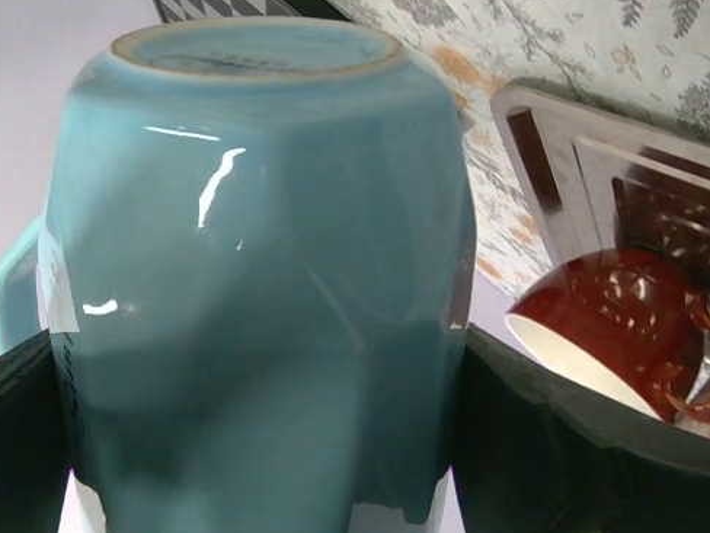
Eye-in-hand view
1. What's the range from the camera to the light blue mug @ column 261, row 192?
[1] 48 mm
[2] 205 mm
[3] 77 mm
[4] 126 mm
3
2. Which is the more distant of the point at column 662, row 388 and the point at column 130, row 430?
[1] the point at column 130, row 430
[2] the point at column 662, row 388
2
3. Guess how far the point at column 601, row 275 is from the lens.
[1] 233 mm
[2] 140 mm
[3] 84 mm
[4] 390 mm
4
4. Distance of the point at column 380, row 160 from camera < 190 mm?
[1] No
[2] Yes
2
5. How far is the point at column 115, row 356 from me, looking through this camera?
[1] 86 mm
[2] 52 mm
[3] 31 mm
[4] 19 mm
1
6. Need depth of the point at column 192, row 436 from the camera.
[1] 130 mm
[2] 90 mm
2
